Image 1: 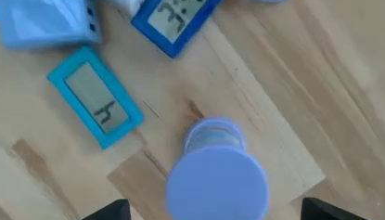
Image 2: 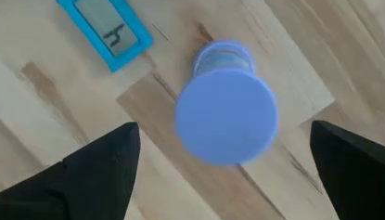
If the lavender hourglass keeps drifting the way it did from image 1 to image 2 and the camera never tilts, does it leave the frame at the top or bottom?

top

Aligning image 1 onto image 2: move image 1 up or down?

up

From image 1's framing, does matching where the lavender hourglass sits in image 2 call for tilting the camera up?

no

